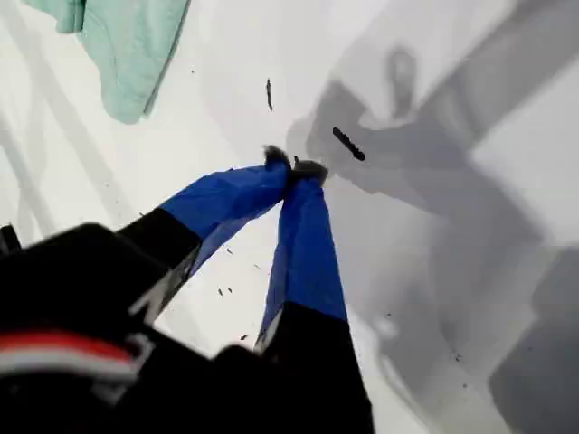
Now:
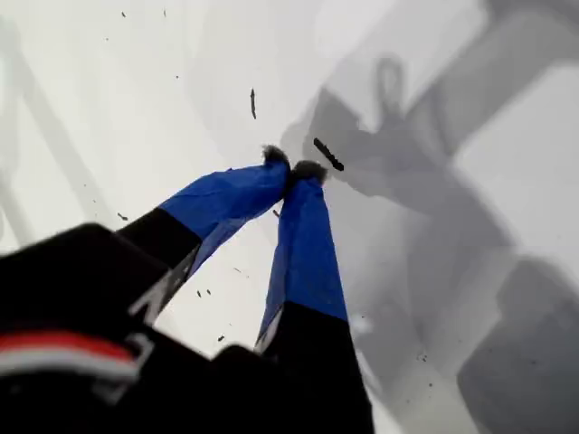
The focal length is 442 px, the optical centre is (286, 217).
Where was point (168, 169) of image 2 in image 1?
[187, 167]
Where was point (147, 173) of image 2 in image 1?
[167, 172]
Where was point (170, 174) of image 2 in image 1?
[189, 172]
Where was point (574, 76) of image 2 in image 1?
out of view
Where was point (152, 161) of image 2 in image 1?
[172, 159]
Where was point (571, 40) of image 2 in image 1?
out of view
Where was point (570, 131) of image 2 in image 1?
out of view
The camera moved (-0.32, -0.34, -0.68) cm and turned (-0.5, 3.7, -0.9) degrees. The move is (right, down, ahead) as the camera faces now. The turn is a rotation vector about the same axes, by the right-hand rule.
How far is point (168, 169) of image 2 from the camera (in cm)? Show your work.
In image 1: (187, 167)
Lens distortion: small
Without the rotation = (187, 167) rotated by (0.5, -3.7, 0.9) degrees = (157, 160)
Parallax in x = 157 - 168 = -11 px
Pixels from centre = 157 - 286 = -129 px
Depth = (focal length × move right - pixels from centre × move ahead) / parallax = (442 × (-0.32) - (-129) × (-0.68)) / (-11) = (-141.44 - 87.72) / (-11) = -229.16 / (-11) = 20.8 cm
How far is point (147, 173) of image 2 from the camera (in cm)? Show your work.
In image 1: (167, 172)
Lens distortion: small
Without the rotation = (167, 172) rotated by (0.5, -3.7, 0.9) degrees = (136, 165)
Parallax in x = 136 - 147 = -11 px
Pixels from centre = 136 - 286 = -150 px
Depth = (focal length × move right - pixels from centre × move ahead) / parallax = (442 × (-0.32) - (-150) × (-0.68)) / (-11) = (-141.44 - 102) / (-11) = -243.44 / (-11) = 22.1 cm
